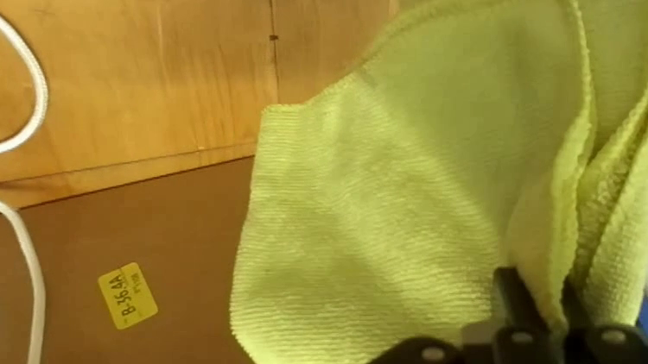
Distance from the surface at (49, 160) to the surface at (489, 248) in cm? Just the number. 38.7
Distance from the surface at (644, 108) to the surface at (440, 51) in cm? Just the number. 6.9
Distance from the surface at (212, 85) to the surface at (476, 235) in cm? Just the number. 32.1
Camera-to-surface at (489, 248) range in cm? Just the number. 16.9
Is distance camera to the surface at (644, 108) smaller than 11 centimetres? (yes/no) No.
